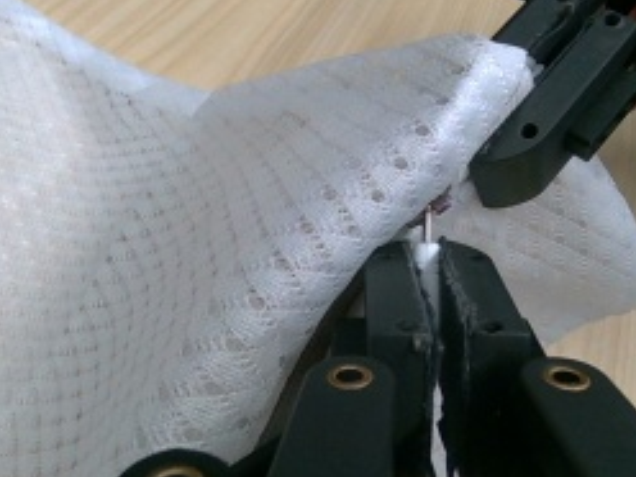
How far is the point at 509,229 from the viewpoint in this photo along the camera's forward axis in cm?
13.6

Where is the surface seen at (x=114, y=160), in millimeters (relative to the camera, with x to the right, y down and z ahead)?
(-68, -26, 197)

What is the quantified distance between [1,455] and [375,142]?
0.380ft

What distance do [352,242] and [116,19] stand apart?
0.190 meters

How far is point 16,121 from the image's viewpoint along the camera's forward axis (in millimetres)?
199

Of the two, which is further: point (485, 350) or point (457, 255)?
point (457, 255)

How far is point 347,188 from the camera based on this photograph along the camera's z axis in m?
0.107

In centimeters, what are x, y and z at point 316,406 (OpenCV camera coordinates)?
(0.0, 2.0, 6.5)

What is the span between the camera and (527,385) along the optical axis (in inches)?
2.60

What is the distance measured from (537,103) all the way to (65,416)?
13.5 centimetres

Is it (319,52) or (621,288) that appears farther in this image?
(319,52)

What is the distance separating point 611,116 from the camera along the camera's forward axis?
109 mm

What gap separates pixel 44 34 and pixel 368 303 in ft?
0.668

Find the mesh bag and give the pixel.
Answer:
(85,255)

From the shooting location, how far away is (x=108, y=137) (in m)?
0.203

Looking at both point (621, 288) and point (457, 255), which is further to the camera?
point (621, 288)

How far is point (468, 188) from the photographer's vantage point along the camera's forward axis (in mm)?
109

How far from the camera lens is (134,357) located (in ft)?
0.513
